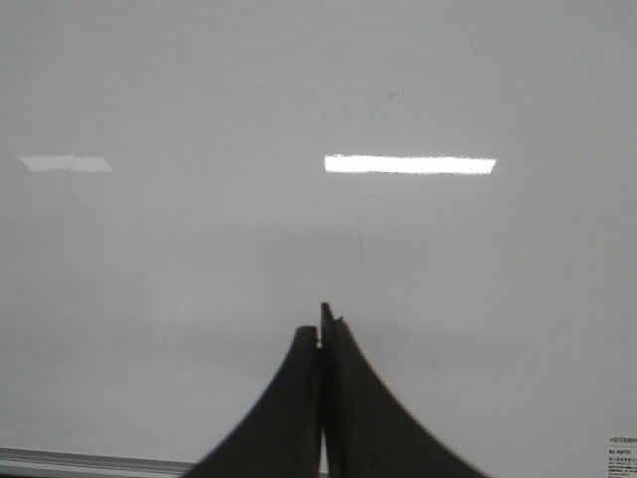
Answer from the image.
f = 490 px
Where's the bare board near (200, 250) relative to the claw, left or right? left
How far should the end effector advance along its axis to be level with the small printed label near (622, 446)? 15.4 cm
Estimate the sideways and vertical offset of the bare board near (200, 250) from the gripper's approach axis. 8.2 cm to the left, 5.9 cm down
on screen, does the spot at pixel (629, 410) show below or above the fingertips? below
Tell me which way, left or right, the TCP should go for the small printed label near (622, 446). right
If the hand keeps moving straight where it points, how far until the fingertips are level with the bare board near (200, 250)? 20.5 cm
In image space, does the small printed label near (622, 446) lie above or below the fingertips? below
